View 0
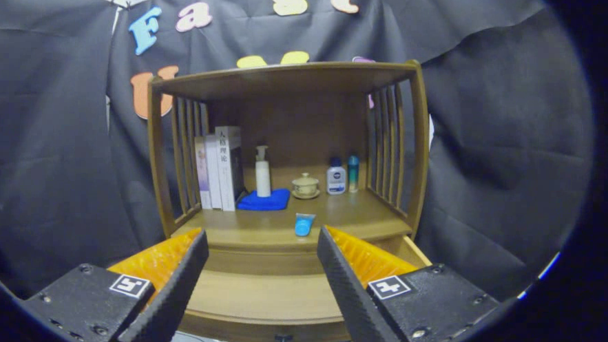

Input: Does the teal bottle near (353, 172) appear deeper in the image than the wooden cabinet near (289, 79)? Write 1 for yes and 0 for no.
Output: 1
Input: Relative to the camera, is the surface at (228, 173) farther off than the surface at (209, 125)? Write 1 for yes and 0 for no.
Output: 0
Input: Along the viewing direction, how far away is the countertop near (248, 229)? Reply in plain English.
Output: Close to 502 millimeters.
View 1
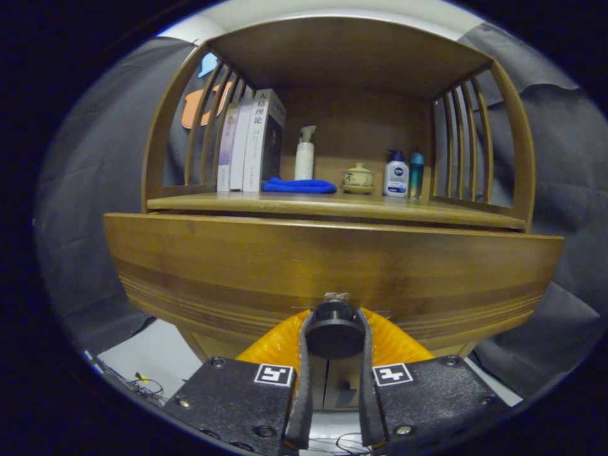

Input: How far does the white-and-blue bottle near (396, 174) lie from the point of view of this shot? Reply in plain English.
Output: About 467 millimeters from the camera.
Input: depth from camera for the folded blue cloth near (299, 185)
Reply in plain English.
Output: Somewhere near 404 millimeters.
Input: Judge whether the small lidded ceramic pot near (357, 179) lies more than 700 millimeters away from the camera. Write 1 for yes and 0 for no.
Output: 0
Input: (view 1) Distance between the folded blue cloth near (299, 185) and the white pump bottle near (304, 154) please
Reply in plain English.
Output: Around 128 millimeters, point to point.
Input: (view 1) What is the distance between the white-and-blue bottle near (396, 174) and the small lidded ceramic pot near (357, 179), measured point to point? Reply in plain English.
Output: Roughly 111 millimeters.
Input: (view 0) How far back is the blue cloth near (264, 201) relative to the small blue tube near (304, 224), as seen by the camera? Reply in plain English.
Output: The gap is 152 millimeters.
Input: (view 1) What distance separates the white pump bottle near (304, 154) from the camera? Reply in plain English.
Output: 473 millimeters, roughly.
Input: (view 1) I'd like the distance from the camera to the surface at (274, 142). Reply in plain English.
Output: I'd say 461 millimeters.
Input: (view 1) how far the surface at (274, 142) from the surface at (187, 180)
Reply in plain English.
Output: It comes to 241 millimeters.
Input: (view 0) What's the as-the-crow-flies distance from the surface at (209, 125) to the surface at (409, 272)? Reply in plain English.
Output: approx 724 millimeters
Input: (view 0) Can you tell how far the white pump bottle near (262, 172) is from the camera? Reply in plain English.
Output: Around 674 millimeters.
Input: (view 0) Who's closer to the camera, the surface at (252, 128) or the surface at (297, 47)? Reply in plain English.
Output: The surface at (252, 128) is closest.
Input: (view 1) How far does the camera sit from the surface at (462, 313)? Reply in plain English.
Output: It's about 134 millimeters away.
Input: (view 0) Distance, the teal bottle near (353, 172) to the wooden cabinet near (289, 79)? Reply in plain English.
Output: About 424 millimeters.
